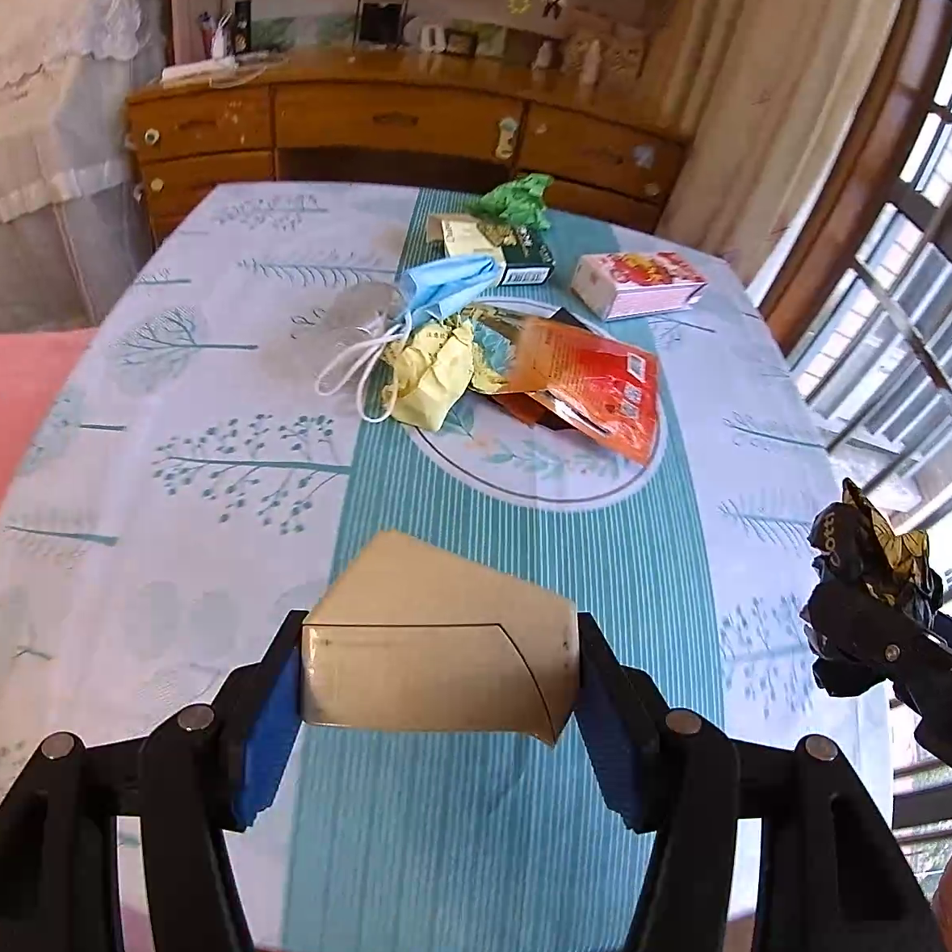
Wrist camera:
**Question:** how long the flat beige card is?
A. 3.7 inches
B. 2.3 inches
**Answer:** B.

**Question:** In this picture, how far from the camera is the flat beige card?
A. 6.2 inches
B. 9.8 inches
C. 2.5 inches
D. 3.9 inches
**Answer:** D.

